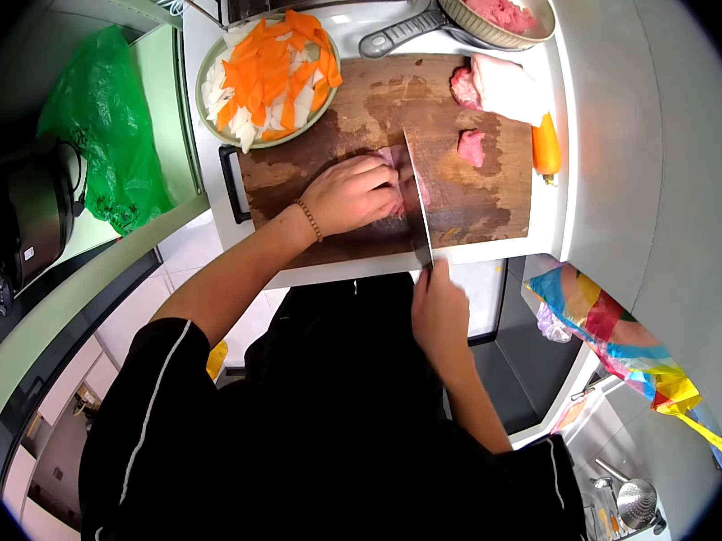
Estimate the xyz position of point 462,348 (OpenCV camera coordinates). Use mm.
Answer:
(128, 99, 328)

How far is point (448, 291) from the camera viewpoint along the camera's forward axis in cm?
33.6

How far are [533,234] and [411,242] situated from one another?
0.277 metres

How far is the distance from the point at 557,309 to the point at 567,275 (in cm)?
7.4

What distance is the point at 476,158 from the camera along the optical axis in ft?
1.164

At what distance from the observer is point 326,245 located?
1.356ft

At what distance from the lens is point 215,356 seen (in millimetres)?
1414

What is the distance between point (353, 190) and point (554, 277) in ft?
1.503

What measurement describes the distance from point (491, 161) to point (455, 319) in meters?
0.239

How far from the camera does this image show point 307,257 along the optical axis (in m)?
0.423

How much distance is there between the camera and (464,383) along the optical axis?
12.03 inches

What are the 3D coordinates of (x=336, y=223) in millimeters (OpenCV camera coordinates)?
(-30, -58, 341)

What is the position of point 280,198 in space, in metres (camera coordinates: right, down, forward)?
(-0.114, -0.103, 0.378)

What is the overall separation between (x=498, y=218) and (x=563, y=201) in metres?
0.146

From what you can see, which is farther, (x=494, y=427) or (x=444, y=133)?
(x=444, y=133)

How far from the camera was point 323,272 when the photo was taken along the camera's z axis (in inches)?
20.02

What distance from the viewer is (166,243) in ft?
4.234

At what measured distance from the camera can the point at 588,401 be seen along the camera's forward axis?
2.563 feet

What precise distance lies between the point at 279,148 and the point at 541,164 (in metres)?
0.397
